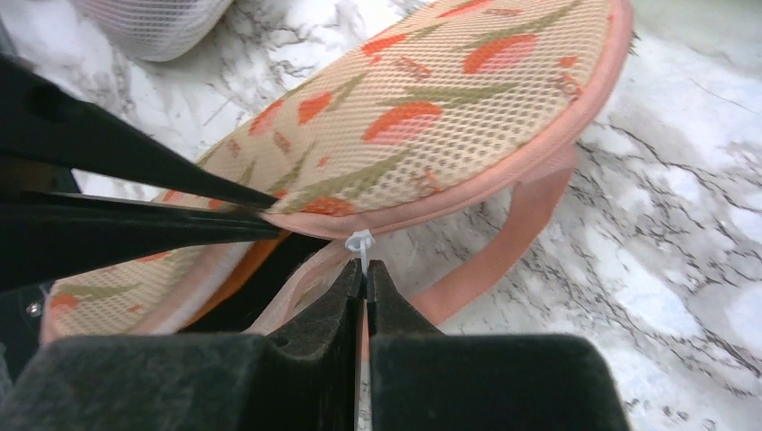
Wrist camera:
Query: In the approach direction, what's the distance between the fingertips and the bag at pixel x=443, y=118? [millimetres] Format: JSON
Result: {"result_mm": 30}
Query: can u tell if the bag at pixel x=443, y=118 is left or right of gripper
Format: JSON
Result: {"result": "right"}
